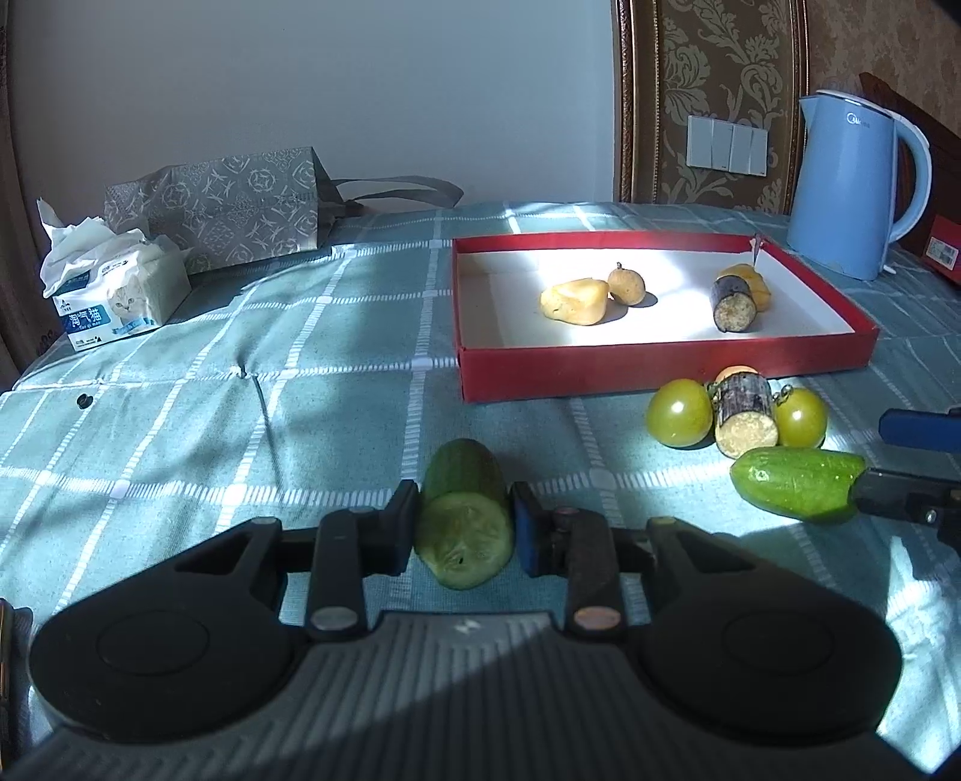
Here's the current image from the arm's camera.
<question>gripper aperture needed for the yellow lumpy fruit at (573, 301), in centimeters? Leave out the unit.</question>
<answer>3.1</answer>
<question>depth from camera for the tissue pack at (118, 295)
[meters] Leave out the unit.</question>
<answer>0.321</answer>
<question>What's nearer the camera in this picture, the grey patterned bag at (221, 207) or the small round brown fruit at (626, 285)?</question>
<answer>small round brown fruit</answer>
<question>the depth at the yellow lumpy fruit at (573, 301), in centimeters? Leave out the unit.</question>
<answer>29.2</answer>
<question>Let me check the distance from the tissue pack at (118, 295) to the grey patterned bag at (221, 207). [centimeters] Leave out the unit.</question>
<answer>16.2</answer>
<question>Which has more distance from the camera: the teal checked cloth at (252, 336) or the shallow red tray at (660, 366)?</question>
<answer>teal checked cloth</answer>
